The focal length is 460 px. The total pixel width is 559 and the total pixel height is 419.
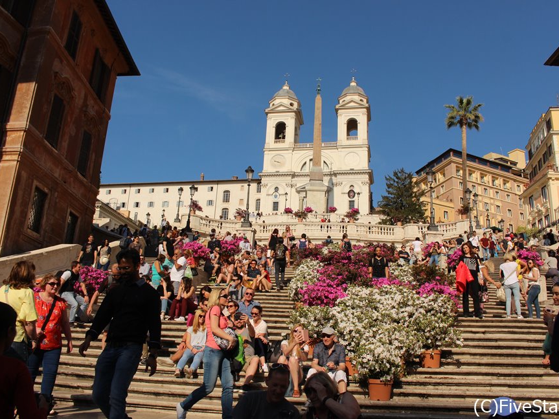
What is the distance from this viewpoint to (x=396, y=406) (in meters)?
7.44

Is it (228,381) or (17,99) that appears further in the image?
(17,99)

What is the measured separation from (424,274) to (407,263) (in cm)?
508

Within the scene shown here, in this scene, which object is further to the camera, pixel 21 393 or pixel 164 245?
pixel 164 245

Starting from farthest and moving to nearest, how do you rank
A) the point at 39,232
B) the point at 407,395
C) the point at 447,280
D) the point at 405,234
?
the point at 405,234 > the point at 39,232 > the point at 447,280 > the point at 407,395

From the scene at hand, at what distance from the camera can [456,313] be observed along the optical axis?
12.2m

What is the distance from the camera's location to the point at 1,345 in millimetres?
3143

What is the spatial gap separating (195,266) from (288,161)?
6026cm

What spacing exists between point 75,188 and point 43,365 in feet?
50.3

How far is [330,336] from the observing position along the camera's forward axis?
767 centimetres

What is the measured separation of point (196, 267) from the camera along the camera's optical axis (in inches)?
730

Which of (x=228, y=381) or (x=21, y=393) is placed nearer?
(x=21, y=393)

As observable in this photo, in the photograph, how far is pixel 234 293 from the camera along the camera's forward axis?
13.7 m

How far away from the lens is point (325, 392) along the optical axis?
4.18 metres

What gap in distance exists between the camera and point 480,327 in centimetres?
1133

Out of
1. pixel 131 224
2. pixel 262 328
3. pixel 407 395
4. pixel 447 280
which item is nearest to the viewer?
pixel 407 395

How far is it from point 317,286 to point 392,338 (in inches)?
179

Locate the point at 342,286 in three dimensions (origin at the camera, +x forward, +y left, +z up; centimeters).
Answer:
(1363, -186, -228)

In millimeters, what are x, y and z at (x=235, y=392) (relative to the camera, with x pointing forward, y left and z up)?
(8053, 762, -3176)

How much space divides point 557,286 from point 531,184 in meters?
58.9

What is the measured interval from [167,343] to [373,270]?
636 centimetres

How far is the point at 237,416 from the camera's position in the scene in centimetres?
411

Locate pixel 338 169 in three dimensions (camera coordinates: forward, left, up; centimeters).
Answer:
(7547, -969, 647)
